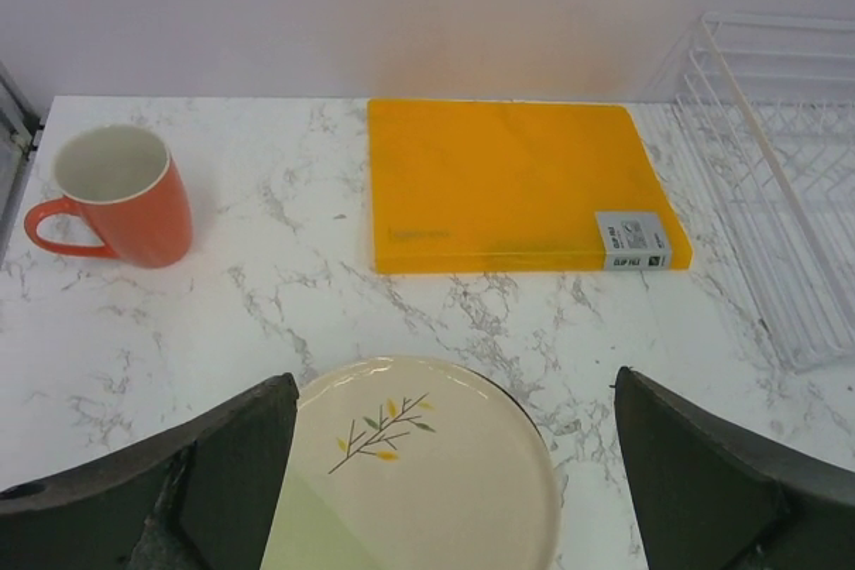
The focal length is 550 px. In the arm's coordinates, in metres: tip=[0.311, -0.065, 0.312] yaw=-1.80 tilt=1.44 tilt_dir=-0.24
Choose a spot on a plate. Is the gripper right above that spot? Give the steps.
Plate: pixel (412, 545)
Spot straight below the gripper: (413, 549)
Offset right in the picture: about 0.000 m
Offset up in the picture: about 0.002 m
Picture right, in the arm's axes = (cos(yaw), sin(yaw)) = (cos(-1.80), sin(-1.80)) = (-0.227, -0.974)
Picture up, in the arm's axes = (-sin(yaw), cos(yaw)) = (0.974, -0.227)
Move = offset right * picture right + offset up * picture up = 0.000 * (-0.227, -0.974) + 0.002 * (0.974, -0.227) = (0.002, 0.000) m
Target = tip + move = (0.311, -0.065) + (0.002, 0.000) = (0.313, -0.065) m
Length of the move = sqrt(0.002^2 + 0.000^2) = 0.002 m
Lined up (within 0.02 m)? 0.002 < 0.02, so yes
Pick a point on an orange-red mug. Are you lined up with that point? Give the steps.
Orange-red mug: pixel (117, 178)
Spot straight below the gripper: (413, 549)
Offset right in the picture: about -0.255 m
Offset up in the picture: about 0.270 m
Picture right, in the arm's axes = (cos(yaw), sin(yaw)) = (cos(-1.80), sin(-1.80)) = (-0.227, -0.974)
Picture up, in the arm's axes = (-sin(yaw), cos(yaw)) = (0.974, -0.227)
Move = offset right * picture right + offset up * picture up = -0.255 * (-0.227, -0.974) + 0.270 * (0.974, -0.227) = (0.321, 0.187) m
Target = tip + move = (0.311, -0.065) + (0.321, 0.187) = (0.632, 0.122) m
Length of the move = sqrt(0.321^2 + 0.187^2) = 0.371 m
Lined up (within 0.02 m)? 0.371 >= 0.02, so no
